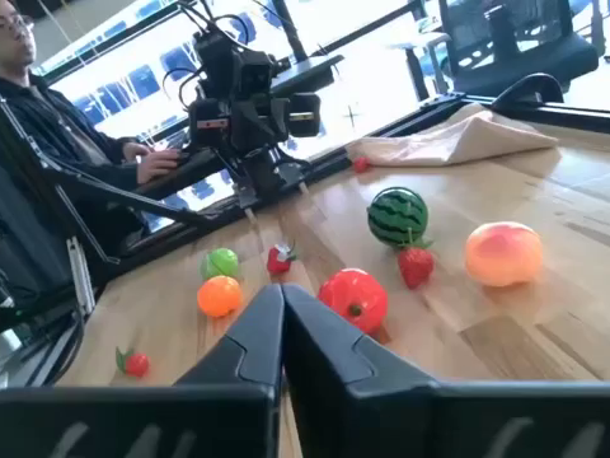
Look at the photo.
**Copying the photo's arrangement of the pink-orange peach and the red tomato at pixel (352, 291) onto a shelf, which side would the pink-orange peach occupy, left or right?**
right

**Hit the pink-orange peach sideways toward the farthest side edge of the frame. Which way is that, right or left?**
left

